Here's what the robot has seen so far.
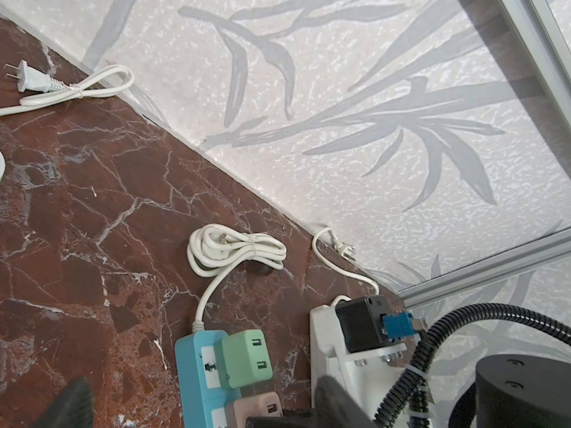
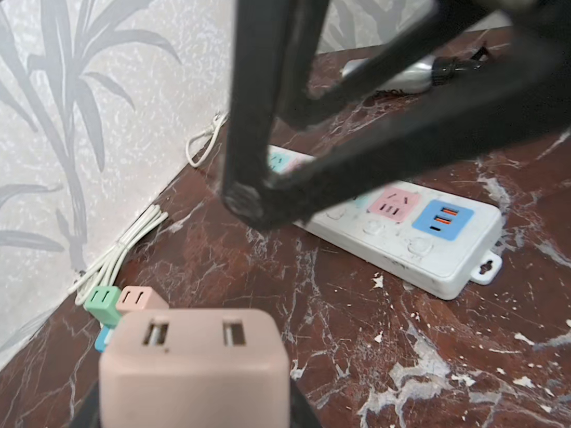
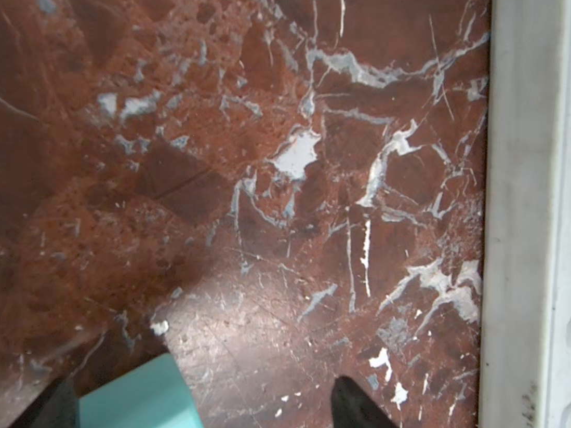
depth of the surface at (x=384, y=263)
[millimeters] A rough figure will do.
171
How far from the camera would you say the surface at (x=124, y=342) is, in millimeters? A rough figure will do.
113
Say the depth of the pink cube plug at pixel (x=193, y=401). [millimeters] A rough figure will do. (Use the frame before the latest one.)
67
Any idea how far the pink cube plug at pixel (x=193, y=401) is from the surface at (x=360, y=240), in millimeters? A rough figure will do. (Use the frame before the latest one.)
289
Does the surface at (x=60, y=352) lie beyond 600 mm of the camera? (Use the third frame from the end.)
No.
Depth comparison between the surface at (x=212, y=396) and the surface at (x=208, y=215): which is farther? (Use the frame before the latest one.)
surface at (x=208, y=215)
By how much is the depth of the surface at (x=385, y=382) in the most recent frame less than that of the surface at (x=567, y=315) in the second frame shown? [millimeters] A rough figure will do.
106
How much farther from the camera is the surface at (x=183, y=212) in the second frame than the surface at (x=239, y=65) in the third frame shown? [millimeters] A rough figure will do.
407
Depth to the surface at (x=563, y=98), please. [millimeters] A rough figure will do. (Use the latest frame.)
165
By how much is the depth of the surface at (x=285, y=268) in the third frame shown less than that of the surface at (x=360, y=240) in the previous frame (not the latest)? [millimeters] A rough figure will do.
201
